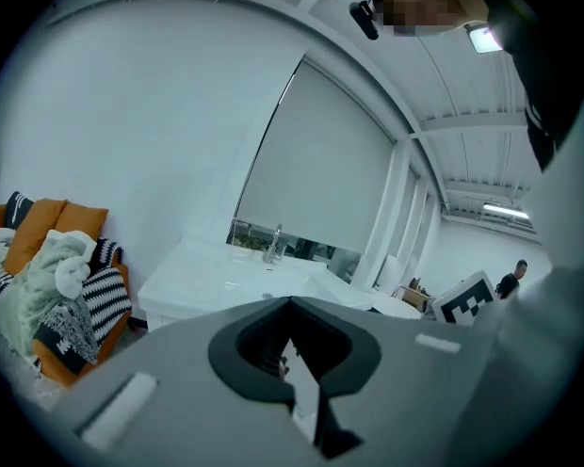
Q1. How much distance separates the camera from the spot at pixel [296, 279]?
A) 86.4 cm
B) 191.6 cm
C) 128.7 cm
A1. A

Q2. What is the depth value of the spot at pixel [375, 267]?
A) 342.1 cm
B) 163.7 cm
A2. B

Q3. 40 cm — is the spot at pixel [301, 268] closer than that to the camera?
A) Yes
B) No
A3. B

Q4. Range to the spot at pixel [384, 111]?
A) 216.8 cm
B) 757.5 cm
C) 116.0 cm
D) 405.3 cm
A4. C

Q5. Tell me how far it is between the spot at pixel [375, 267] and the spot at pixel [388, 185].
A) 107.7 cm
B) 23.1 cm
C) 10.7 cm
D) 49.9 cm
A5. A

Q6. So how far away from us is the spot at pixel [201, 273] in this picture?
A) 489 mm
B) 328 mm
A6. A

